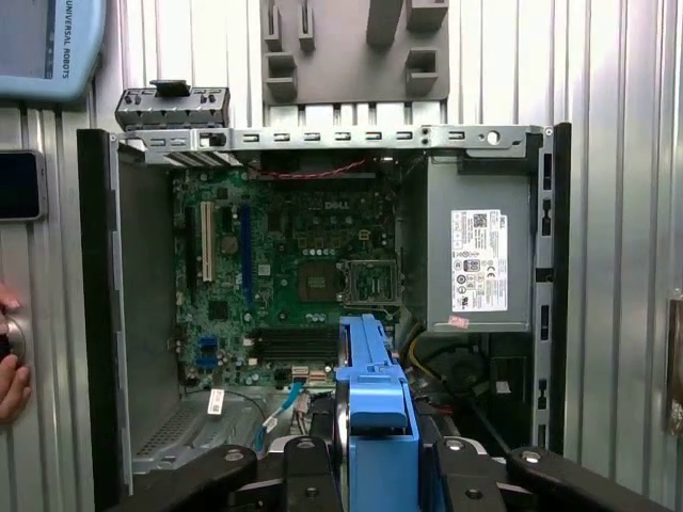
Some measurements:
Camera-to-spot at pixel (279, 115) range, in cm? Answer in JSON. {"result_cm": 47.2}
What is the distance between the camera and the blue carrier seen at (374, 416), in cm? Answer in JSON. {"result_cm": 12.3}
how far apart the spot at pixel (240, 153) and the power supply seen at (481, 257)
(in cm) Answer in JSON. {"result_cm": 19.9}
Is the power supply seen at (481, 257) farther from the camera than the motherboard seen at (279, 276), or is it the other way around? Answer in JSON. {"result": "motherboard"}
Camera distance of the grey fixture seen at (353, 53), in cm? Answer in JSON. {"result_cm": 46.1}
Can you measure the grey fixture seen at (353, 53) to the spot at pixel (279, 115), in cm? Answer in JSON. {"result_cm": 10.6}
Need depth of the spot at pixel (160, 73) from the camera. (in cm) Answer in JSON. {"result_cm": 47.2}
Please report the distance between the lens and the spot at pixel (324, 450). (in cm) Answer in JSON. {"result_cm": 10.6}
